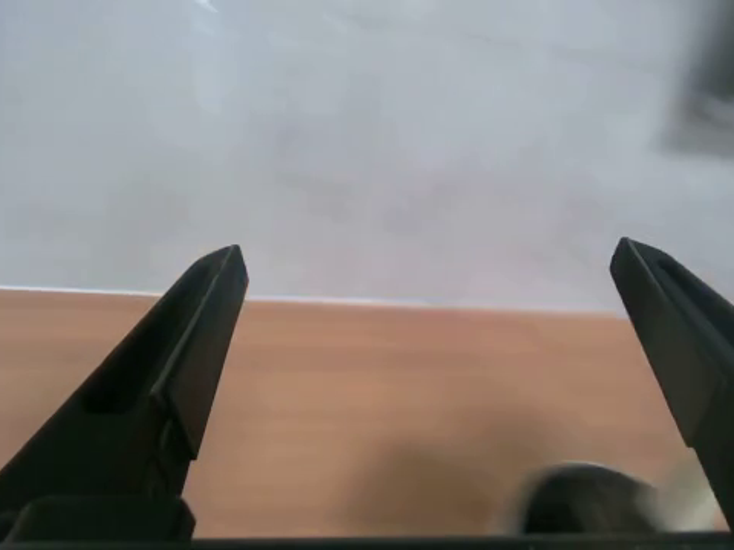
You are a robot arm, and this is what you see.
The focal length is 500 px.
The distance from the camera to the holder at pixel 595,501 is 13.2in.
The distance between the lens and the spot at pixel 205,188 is 24.9in.
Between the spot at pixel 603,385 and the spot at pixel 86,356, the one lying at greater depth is the spot at pixel 603,385.
